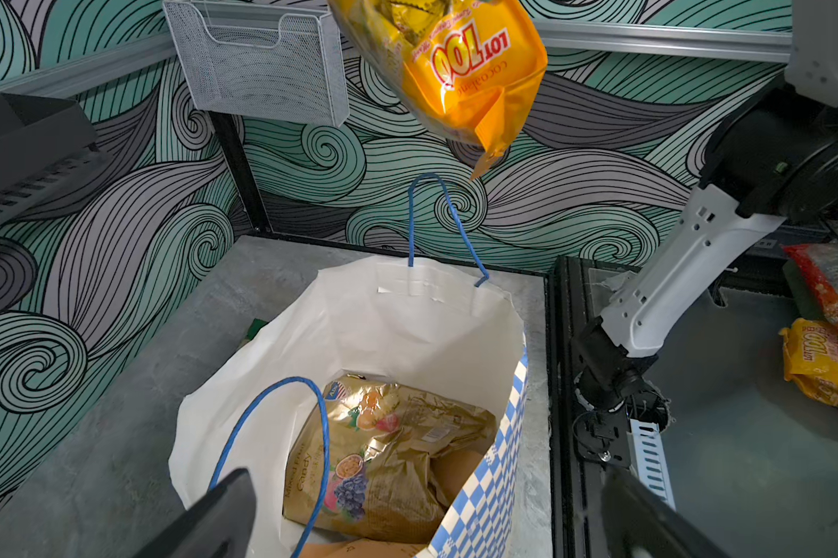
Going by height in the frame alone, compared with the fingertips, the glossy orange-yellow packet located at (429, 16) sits higher.
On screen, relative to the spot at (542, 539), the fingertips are higher.
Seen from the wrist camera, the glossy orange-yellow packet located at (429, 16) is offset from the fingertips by 0.4 centimeters right.
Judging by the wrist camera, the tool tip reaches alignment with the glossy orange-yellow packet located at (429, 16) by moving up.
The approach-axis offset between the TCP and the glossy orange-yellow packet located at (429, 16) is 16.0 centimeters.
